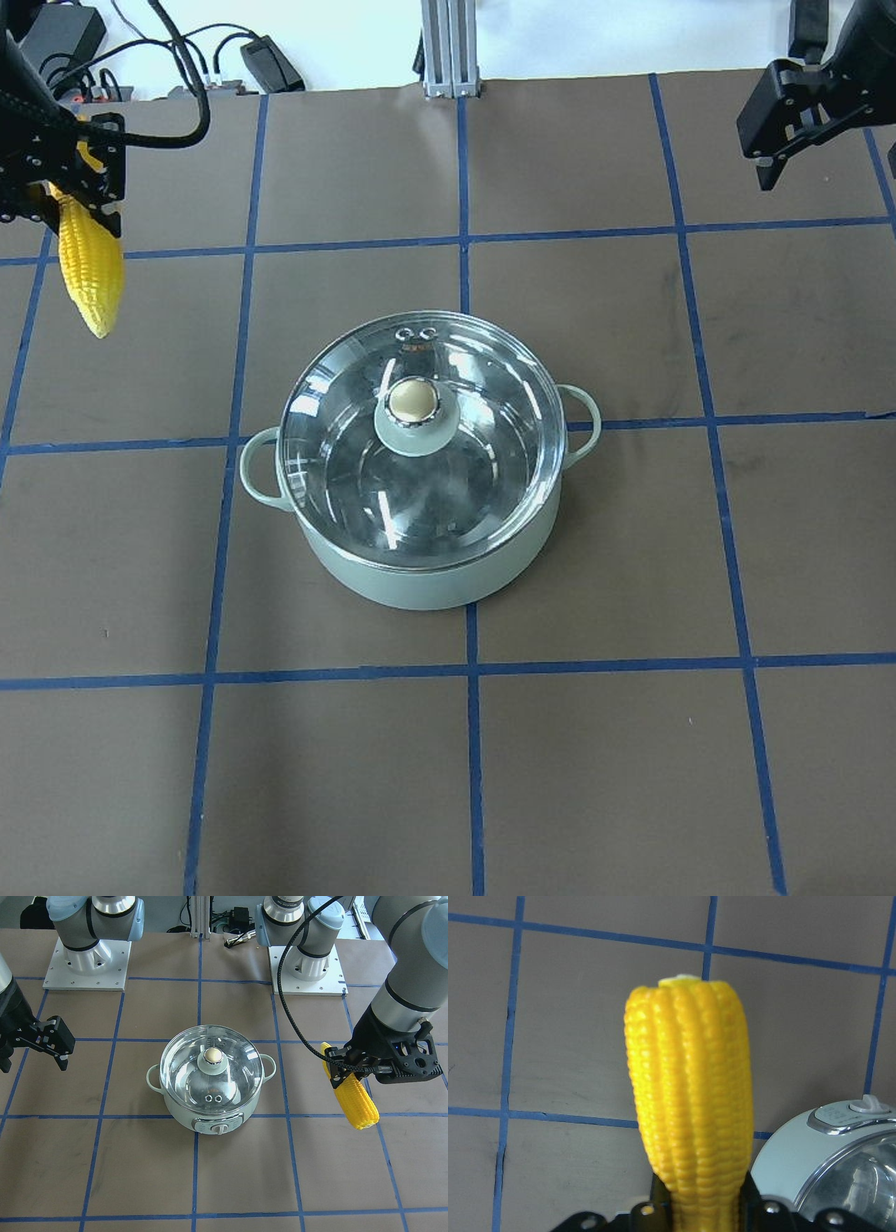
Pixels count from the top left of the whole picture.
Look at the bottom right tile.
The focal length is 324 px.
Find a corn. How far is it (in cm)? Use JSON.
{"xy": [690, 1099], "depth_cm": 11.7}
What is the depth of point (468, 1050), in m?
0.407
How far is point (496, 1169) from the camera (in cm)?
42.0
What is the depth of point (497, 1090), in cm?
41.3
